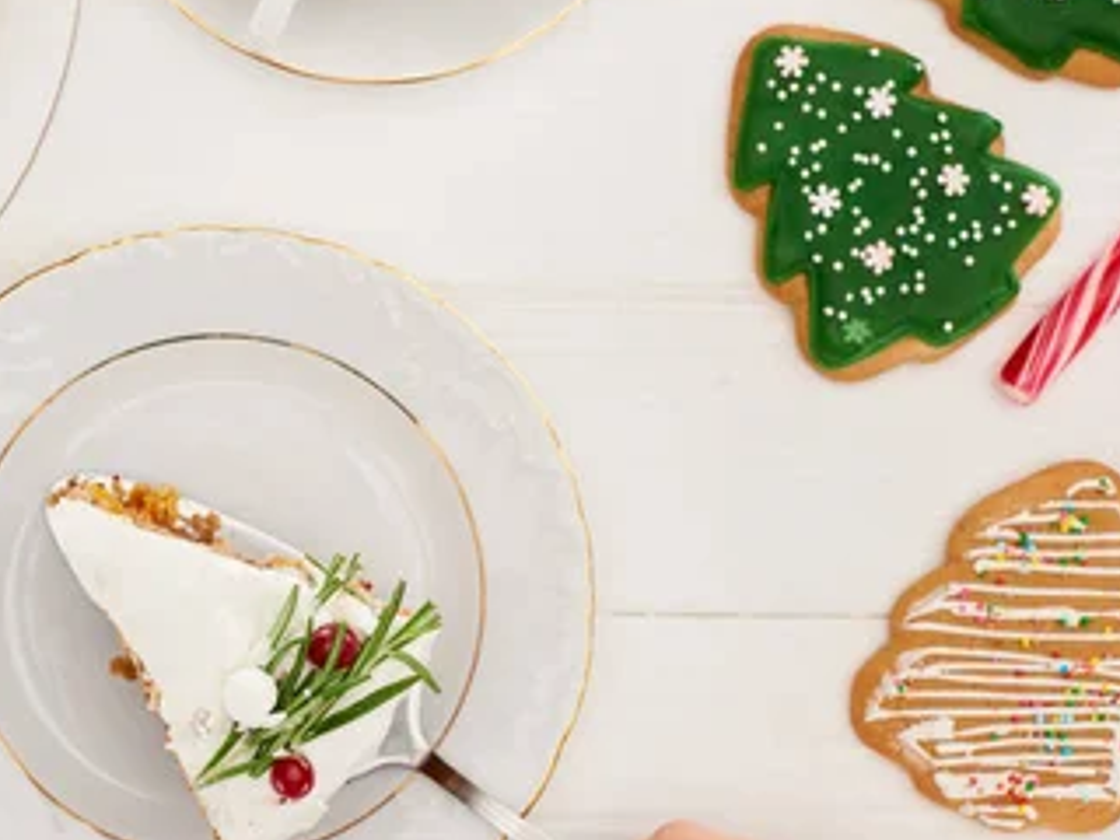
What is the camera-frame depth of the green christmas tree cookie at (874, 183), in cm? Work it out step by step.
Edge pixels: (852, 34), (852, 381)
Real size parallel to the image plane ~ 9.2 cm
Apparent size = 381 - 34 = 347 px
Focal length ~ 2800 px
Depth = focal length * real size / apparent size = 2800 * 9.2 / 347 = 74.2 cm
